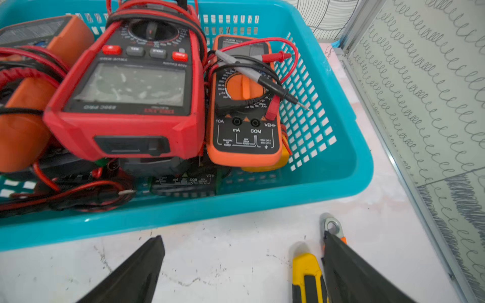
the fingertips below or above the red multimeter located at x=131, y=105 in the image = below
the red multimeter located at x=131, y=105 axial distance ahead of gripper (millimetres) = 36
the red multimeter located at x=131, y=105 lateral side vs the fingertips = left
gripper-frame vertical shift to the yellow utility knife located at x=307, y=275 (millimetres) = 100 down
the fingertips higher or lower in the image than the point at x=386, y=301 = higher
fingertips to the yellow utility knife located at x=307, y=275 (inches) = 5
